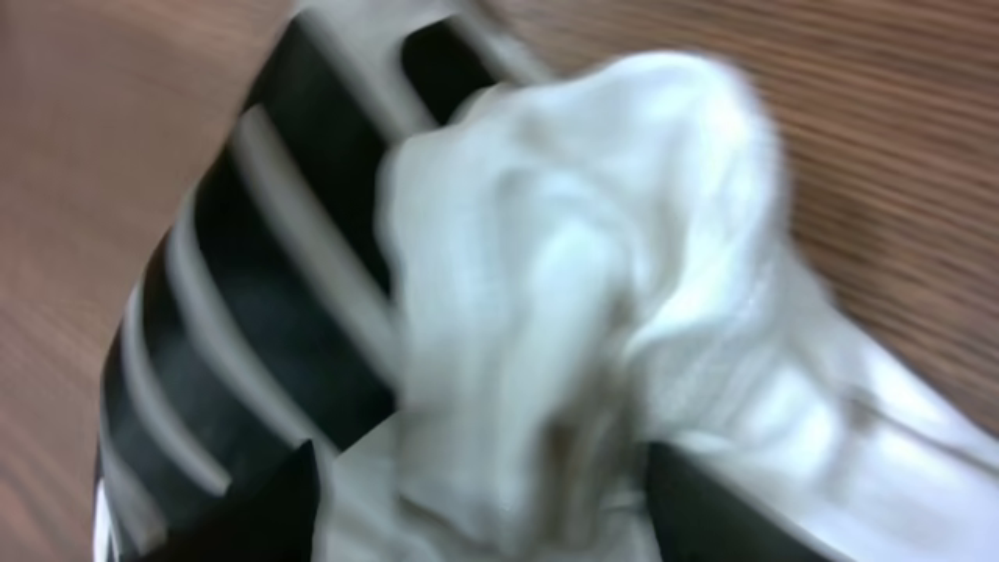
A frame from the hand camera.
Q1. Tell me how far the end effector's fingertips are from the white garment at pixel 622,320.
A1. 0.04 m

